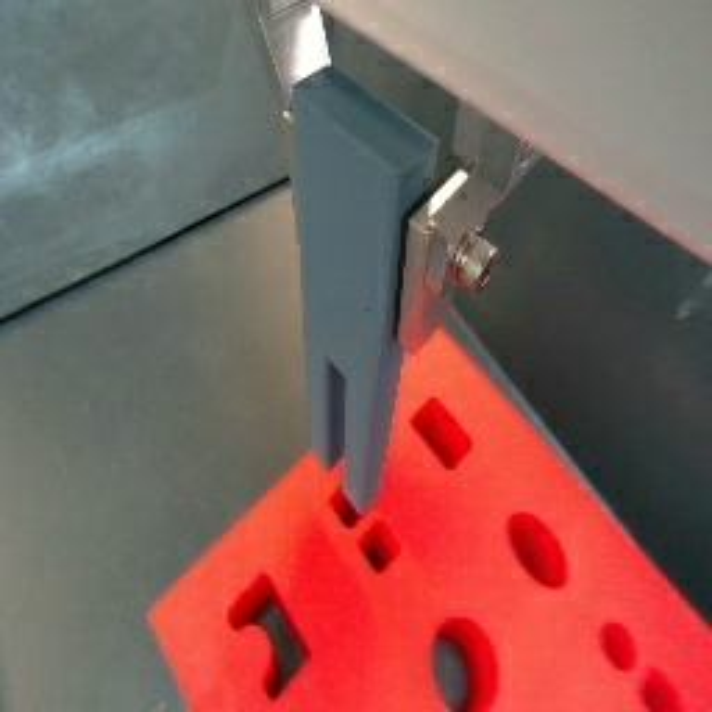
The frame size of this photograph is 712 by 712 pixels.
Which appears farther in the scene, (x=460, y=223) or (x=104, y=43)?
(x=104, y=43)

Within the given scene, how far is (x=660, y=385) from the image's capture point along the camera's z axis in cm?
27.9

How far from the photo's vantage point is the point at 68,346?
345 millimetres

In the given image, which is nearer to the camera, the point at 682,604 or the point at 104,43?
the point at 682,604

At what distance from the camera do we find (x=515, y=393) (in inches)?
14.17

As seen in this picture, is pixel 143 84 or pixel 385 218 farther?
pixel 143 84

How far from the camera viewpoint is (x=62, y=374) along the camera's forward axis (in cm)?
33.4

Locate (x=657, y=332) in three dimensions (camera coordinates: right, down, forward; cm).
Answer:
(19.7, -1.1, 27.4)

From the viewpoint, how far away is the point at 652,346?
278 millimetres

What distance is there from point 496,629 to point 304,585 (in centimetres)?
10.5

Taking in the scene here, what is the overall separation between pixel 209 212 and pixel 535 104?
38.8 centimetres

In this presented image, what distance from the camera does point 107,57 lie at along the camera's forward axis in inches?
14.43

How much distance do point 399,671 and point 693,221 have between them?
0.692ft

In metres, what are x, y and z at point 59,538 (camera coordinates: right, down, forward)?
(-0.190, 0.090, 0.283)

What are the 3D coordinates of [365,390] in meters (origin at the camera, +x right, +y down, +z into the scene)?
(0.007, 0.010, 0.161)

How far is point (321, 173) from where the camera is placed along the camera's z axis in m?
0.12

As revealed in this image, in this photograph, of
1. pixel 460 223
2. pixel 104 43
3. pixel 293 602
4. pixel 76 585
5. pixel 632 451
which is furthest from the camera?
pixel 104 43

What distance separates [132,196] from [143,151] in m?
0.03

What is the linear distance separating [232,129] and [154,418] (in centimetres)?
22.4

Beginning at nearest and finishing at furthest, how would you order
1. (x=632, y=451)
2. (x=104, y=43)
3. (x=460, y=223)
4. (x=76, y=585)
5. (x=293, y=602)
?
(x=460, y=223) < (x=293, y=602) < (x=76, y=585) < (x=632, y=451) < (x=104, y=43)

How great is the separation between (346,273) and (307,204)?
0.066 ft

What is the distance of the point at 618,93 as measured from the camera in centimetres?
6.1

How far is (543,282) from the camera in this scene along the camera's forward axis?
1.065ft
